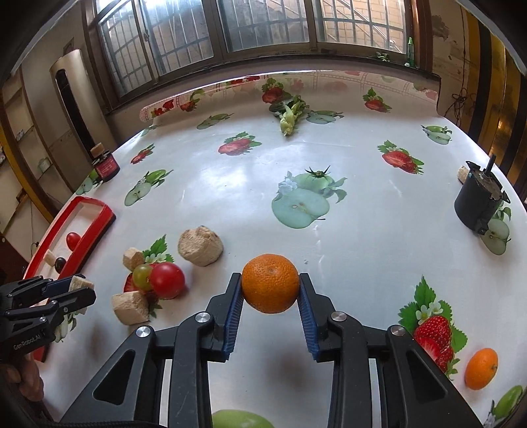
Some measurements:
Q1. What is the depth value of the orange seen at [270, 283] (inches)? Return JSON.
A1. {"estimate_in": 3.9}

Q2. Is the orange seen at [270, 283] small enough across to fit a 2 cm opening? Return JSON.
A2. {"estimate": false}

